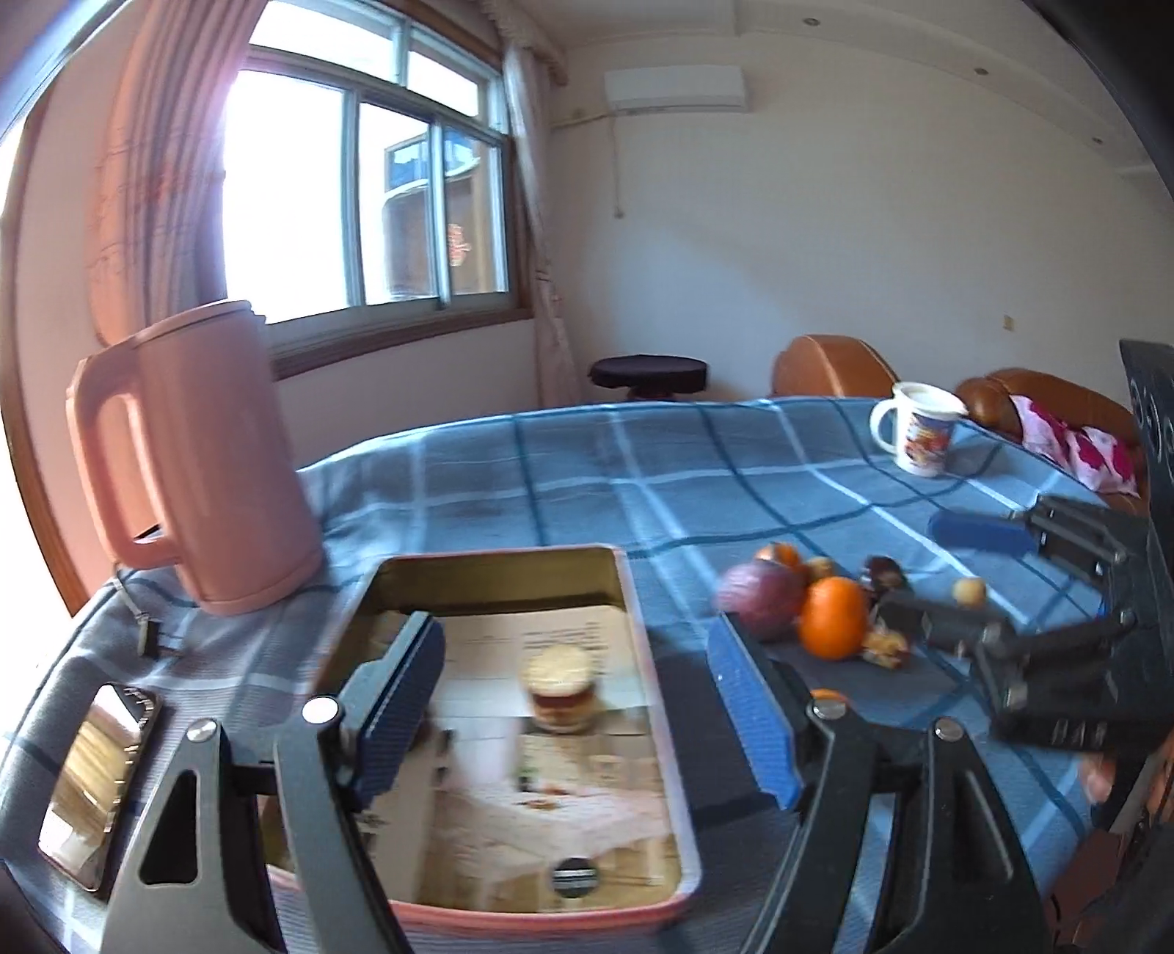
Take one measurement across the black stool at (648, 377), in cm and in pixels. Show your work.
Actual size ≈ 58.5 cm
Opposite edges: (588, 377), (708, 377)
Size in pixels = 708 − 588 = 120 px
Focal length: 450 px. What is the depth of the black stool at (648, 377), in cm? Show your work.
Distance = focal length × actual size / size in pixels = 450 × 58.5 / 120 = 219.4 cm
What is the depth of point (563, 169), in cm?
214.3
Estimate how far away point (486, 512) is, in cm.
38.8
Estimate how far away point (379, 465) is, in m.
0.416
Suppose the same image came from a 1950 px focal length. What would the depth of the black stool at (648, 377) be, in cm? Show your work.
Distance = focal length × actual size / size in pixels = 1950 × 58.5 / 120 = 950.6 cm
